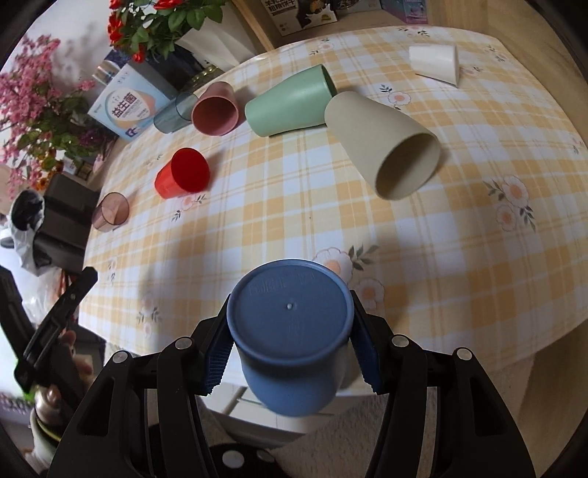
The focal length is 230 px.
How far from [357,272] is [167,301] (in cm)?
24.0

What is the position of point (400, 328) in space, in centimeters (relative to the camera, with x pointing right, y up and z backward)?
(8.9, -6.7, -15.9)

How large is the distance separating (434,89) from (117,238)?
624 millimetres

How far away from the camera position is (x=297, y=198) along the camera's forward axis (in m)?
0.23

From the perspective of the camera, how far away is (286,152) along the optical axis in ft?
0.84

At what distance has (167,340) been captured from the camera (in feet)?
0.81

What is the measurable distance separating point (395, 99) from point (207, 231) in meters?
0.29

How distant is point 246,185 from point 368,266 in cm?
17.1

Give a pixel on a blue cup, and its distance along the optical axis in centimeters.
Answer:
(290, 324), 8.9 centimeters

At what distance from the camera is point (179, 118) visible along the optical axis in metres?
0.36

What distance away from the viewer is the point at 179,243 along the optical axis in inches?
11.27

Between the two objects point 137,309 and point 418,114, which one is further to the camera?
point 137,309

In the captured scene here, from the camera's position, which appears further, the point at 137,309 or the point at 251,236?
the point at 137,309

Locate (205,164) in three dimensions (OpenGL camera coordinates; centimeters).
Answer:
(-12.1, 11.6, -29.8)

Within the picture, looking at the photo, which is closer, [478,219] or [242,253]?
[478,219]

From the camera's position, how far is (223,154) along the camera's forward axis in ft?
1.00

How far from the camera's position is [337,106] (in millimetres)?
186

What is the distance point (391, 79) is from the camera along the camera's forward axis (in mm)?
234
